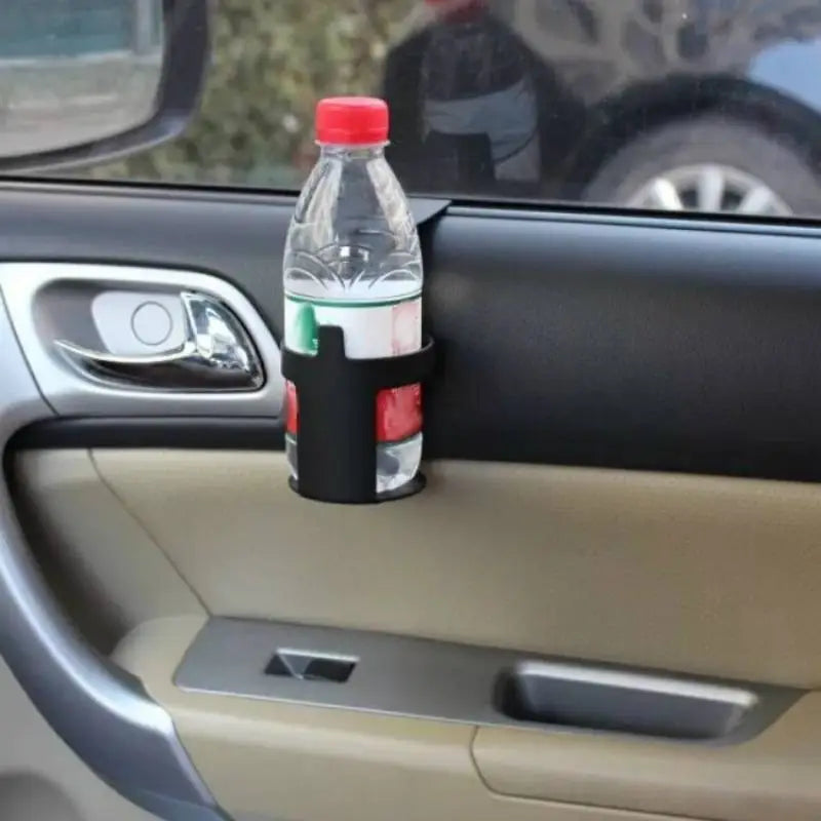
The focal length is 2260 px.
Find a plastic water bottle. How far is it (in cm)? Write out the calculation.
Pixel: (357, 273)
Edges: (339, 98), (379, 492)
Apparent size = √((379 - 339)² + (492 - 98)²) = 396 px
True size ≈ 20.1 cm
Distance = focal length · true size / apparent size = 2260 · 20.1 / 396 = 114.7 cm
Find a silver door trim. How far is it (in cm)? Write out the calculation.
Pixel: (446, 678)
Edges: (185, 658), (790, 704)
Apparent size = √((790 - 185)² + (704 - 658)²) = 607 px
True size ≈ 32.4 cm
Distance = focal length · true size / apparent size = 2260 · 32.4 / 607 = 120.6 cm
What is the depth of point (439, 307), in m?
1.162
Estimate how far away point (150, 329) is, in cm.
120.5
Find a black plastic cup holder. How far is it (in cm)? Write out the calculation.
Pixel: (346, 418)
Edges: (338, 502), (342, 329)
Apparent size = √((342 - 338)² + (502 - 329)²) = 173 px
True size ≈ 8.6 cm
Distance = focal length · true size / apparent size = 2260 · 8.6 / 173 = 112.3 cm
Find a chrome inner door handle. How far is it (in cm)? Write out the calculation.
Pixel: (190, 360)
Edges: (73, 364), (253, 348)
Apparent size = √((253 - 73)² + (364 - 348)²) = 181 px
True size ≈ 9.6 cm
Distance = focal length · true size / apparent size = 2260 · 9.6 / 181 = 119.9 cm
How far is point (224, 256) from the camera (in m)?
1.195
